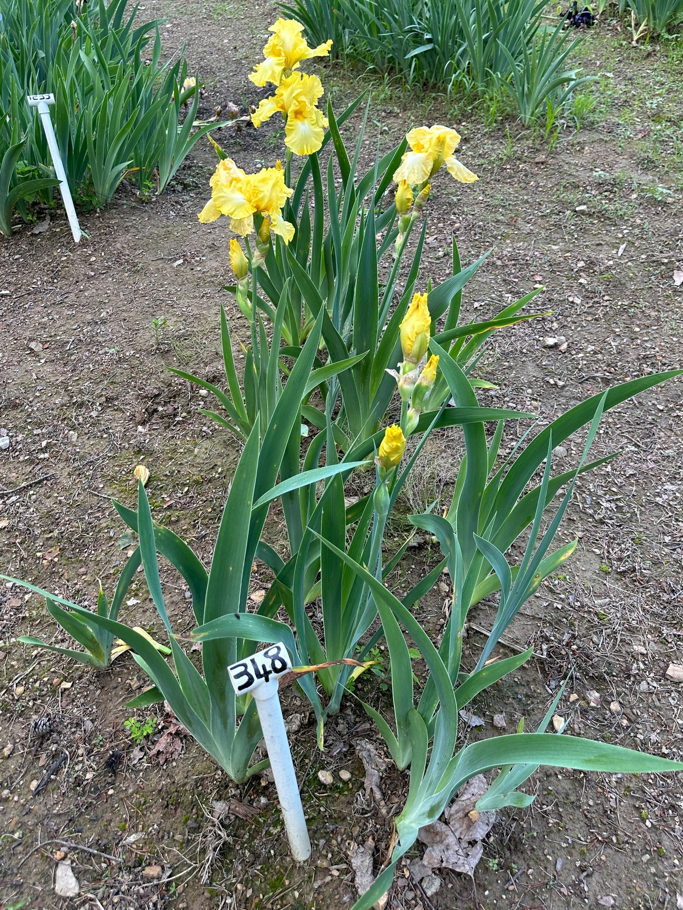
How far off is the yellow iris flower seen at 249,199 from whoever took this picture? Answer: about 103.0 cm
I'd like the distance from the camera to the surface at 304,725. Answer: about 108.9 cm
Give me the depth of the white plastic plant marker seen at 275,736. Answer: about 80.4 cm
Tell me if the surface at 526,707 is nearer to the camera than 300 cm. Answer: yep
Camera-to-surface at 33,525 range? Answer: about 138.3 cm
Could you work out the distance between the yellow iris flower seen at 249,199 and the white plastic plant marker seen at 275,736? Answer: about 68.5 cm
Tell me how far into the scene the surface at 285,48 sits, measured from the camera. Answer: about 115.7 cm
